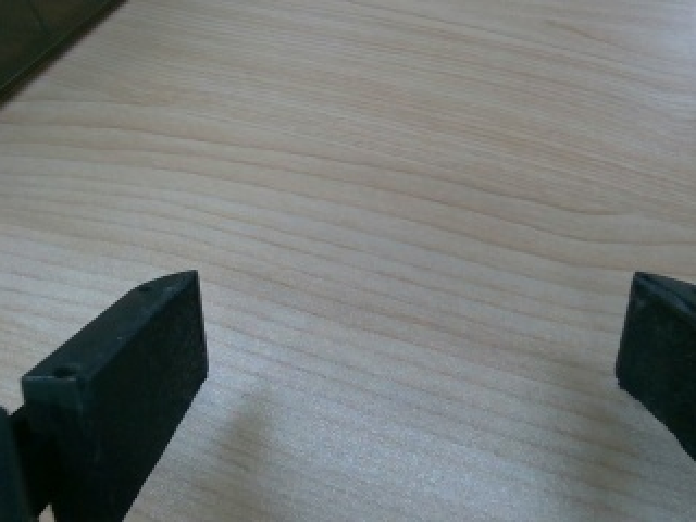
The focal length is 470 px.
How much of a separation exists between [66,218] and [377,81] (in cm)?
11.3

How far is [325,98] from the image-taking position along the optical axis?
169 mm

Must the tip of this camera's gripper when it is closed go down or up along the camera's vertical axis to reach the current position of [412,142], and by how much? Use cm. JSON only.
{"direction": "up", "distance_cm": 4.5}

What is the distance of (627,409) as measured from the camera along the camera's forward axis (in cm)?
10.1

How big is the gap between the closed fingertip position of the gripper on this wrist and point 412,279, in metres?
0.01

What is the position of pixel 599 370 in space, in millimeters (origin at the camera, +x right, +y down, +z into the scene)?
(58, 25, 106)

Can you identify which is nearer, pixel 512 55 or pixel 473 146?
pixel 473 146

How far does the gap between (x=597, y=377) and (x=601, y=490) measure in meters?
0.02

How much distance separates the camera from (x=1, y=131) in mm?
173

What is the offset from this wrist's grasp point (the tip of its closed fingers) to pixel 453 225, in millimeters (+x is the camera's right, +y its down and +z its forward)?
(16, -17, 22)

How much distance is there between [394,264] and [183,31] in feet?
0.49

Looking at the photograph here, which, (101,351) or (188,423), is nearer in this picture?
(101,351)

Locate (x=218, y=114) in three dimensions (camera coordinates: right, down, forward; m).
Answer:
(-0.046, -0.052, 0.169)

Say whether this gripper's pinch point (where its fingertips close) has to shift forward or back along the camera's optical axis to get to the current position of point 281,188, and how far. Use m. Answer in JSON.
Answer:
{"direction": "forward", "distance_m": 0.035}

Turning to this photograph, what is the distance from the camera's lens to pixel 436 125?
0.16m

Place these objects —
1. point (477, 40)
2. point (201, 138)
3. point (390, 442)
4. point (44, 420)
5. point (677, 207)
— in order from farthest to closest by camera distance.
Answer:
point (477, 40), point (201, 138), point (677, 207), point (390, 442), point (44, 420)

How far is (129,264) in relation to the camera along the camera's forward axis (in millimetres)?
135

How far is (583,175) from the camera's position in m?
0.14

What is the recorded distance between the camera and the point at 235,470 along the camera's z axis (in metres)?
0.10

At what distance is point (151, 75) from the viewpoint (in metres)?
0.19

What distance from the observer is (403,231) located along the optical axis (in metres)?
0.13

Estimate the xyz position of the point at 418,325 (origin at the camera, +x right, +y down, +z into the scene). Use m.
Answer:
(0.018, 0.016, 0.117)

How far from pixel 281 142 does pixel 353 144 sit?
0.079 ft

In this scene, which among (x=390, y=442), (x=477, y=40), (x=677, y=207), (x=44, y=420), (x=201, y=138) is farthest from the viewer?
(x=477, y=40)

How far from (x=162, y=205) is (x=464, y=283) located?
0.09m

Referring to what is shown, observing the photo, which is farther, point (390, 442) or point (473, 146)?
point (473, 146)

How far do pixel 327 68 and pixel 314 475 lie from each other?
0.14m
